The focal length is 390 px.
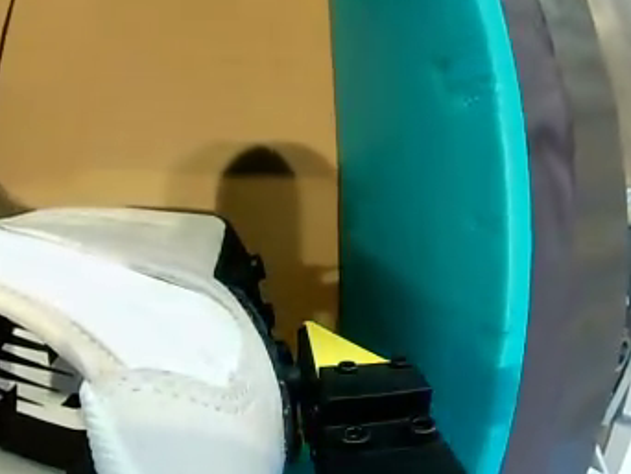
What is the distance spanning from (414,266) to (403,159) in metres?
0.04

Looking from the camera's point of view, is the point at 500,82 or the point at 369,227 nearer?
the point at 500,82

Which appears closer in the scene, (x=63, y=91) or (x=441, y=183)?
(x=441, y=183)

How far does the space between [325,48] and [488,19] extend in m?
0.14

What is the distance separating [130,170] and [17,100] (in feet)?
0.28

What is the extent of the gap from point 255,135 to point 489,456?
0.596ft

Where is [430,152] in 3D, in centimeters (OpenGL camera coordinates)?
(3.9, 2.7, -12.2)

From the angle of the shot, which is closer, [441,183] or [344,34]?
[441,183]

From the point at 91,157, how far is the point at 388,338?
173 mm

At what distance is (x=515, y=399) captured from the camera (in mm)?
90

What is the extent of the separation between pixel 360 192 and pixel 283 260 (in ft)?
0.18

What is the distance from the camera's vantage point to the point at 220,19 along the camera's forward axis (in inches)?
7.54

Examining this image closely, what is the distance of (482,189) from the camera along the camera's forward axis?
98mm

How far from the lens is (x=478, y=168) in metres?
0.10

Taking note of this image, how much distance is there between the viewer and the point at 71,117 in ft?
0.57

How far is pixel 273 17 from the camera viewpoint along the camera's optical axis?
0.20m

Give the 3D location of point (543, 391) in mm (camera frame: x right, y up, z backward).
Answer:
(197, -138, -274)

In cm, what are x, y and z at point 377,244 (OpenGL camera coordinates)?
(2.7, -0.4, -17.0)

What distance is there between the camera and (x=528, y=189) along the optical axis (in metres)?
0.09

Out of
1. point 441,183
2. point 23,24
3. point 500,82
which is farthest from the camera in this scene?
point 23,24

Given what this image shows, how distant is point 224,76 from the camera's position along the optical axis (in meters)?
0.20

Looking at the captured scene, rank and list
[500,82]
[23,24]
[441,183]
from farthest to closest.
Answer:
[23,24] > [441,183] > [500,82]

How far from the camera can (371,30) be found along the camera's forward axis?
0.15 meters
